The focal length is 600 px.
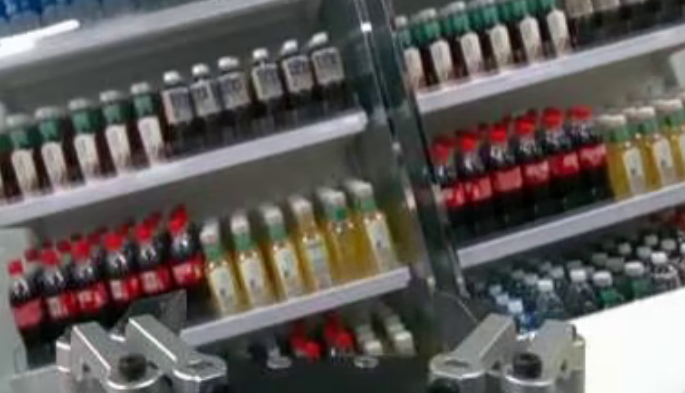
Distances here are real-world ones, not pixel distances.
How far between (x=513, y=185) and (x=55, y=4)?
1135 mm

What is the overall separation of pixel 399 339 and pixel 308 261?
0.27 meters

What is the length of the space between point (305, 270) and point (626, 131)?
2.661 feet

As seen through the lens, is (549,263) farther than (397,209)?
Yes

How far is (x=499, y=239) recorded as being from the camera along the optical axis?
137.3 centimetres

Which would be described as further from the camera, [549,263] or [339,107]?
[549,263]

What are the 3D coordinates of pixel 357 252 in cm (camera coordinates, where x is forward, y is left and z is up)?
(136.6, -3.0, -12.4)

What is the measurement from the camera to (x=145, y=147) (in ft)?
4.20

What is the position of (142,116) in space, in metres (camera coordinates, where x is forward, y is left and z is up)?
(1.271, 0.442, 0.175)

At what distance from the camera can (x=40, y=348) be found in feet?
4.08

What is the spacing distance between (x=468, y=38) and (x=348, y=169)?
46.2 centimetres

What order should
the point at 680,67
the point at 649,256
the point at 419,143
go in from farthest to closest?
the point at 680,67 > the point at 649,256 > the point at 419,143

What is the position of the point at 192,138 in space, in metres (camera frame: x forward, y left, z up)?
(1.311, 0.337, 0.130)

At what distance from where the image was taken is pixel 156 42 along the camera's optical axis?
1411 mm

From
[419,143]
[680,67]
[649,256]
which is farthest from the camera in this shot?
[680,67]

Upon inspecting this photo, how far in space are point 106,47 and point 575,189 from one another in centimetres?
114.9

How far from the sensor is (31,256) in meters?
1.32

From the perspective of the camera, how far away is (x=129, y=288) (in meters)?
1.26

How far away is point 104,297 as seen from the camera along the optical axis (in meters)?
1.26

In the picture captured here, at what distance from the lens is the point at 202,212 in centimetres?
157.8

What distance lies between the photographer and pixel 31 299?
123.1 centimetres

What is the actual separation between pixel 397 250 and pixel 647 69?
102.8 cm
